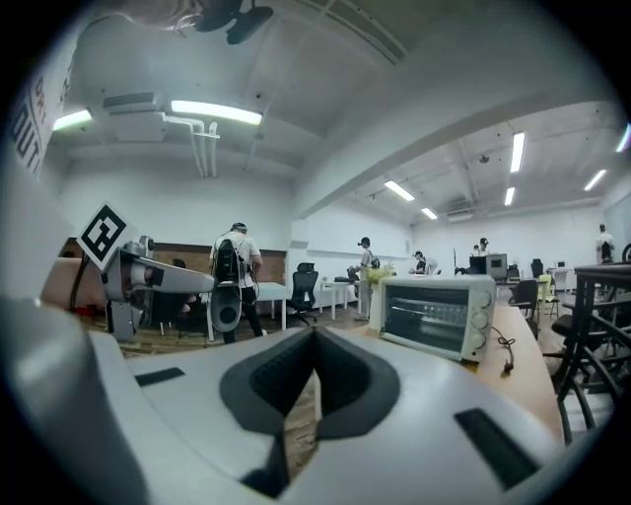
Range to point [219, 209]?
Looks like 2.63 metres.
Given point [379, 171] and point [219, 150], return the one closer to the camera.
I'd say point [379, 171].
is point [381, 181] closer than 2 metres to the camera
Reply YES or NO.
NO.
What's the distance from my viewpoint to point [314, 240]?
Roughly 3.68 metres.
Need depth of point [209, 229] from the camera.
Around 2.54 metres.
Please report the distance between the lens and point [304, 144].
Its depth is about 2.51 metres.
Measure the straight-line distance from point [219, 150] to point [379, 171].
Roughly 2.94 metres.
